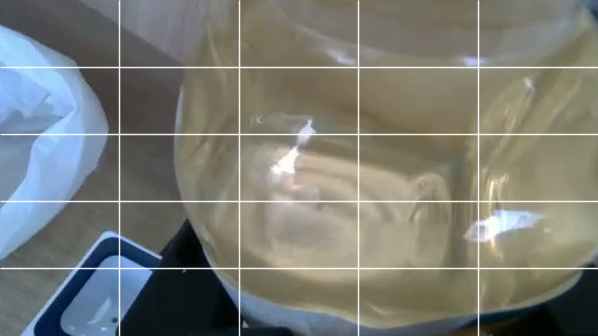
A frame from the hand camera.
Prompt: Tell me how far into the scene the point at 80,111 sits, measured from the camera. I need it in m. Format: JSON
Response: {"answer_m": 0.352}

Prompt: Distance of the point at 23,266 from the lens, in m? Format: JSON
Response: {"answer_m": 0.359}

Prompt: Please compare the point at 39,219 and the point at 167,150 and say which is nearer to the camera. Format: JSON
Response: {"answer": "point at 39,219"}

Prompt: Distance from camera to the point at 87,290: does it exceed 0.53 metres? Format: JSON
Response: {"answer": false}

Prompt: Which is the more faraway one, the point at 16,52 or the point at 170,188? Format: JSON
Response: {"answer": "point at 170,188"}

